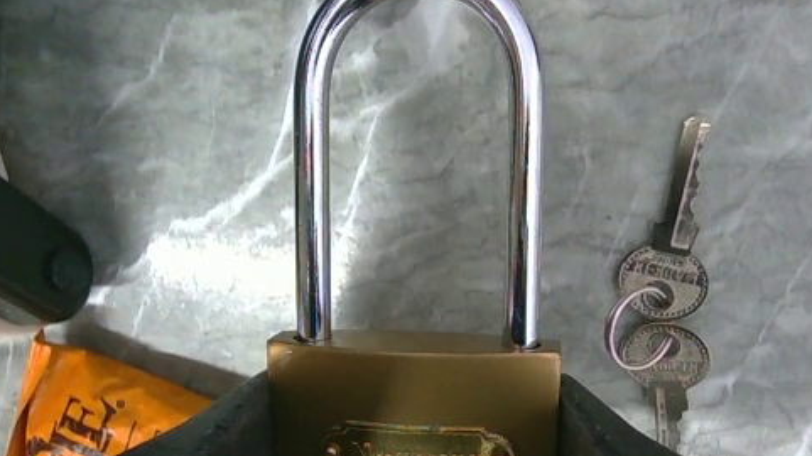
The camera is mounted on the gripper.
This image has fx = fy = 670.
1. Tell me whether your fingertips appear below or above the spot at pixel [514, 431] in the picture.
In the picture, the fingertips are above the spot at pixel [514, 431].
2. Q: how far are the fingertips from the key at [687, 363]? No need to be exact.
Distance is 0.06 m.
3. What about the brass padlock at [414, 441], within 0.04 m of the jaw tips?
yes
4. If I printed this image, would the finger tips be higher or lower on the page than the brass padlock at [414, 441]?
The finger tips are higher in the image.
